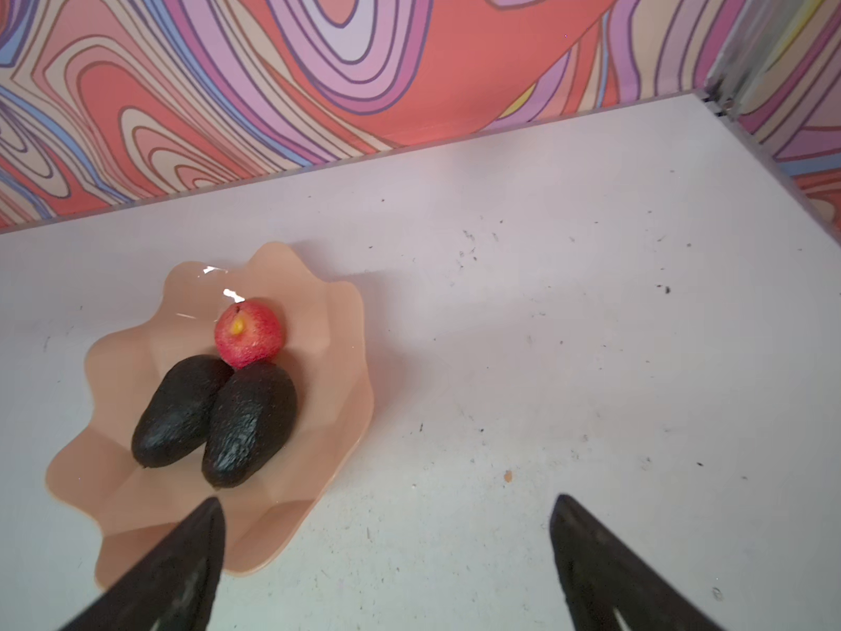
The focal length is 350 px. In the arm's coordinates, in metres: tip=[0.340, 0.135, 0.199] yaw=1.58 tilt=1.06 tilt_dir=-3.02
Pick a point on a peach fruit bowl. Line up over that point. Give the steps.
Peach fruit bowl: pixel (334, 338)
Going straight down, the gripper lands at: (431, 544)
Error right in the picture ≈ -0.075 m
Error up in the picture ≈ 0.150 m
Picture right, in the arm's axes = (cos(yaw), sin(yaw)) = (cos(1.58), sin(1.58)) = (-0.009, 1.000)
Picture up, in the arm's axes = (-sin(yaw), cos(yaw)) = (-1.000, -0.009)
Move = error right · picture right + error up · picture up = -0.075 · (-0.009, 1.000) + 0.150 · (-1.000, -0.009) = (-0.149, -0.076) m
Goal = tip + move = (0.340, 0.135) + (-0.149, -0.076) = (0.191, 0.059) m
Length of the move = √((-0.149)² + (-0.076)²) = 0.167 m
Lined up before the move (within 0.02 m)? 0.167 ≥ 0.02, so no
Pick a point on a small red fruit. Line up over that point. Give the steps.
Small red fruit: pixel (250, 333)
Going straight down, the gripper lands at: (431, 544)
Error right in the picture ≈ -0.143 m
Error up in the picture ≈ 0.146 m
Picture right, in the arm's axes = (cos(yaw), sin(yaw)) = (cos(1.58), sin(1.58)) = (-0.009, 1.000)
Picture up, in the arm's axes = (-sin(yaw), cos(yaw)) = (-1.000, -0.009)
Move = error right · picture right + error up · picture up = -0.143 · (-0.009, 1.000) + 0.146 · (-1.000, -0.009) = (-0.145, -0.144) m
Goal = tip + move = (0.340, 0.135) + (-0.145, -0.144) = (0.195, -0.009) m
Length of the move = √((-0.145)² + (-0.144)²) = 0.204 m
Lined up before the move (within 0.02 m)? 0.204 ≥ 0.02, so no
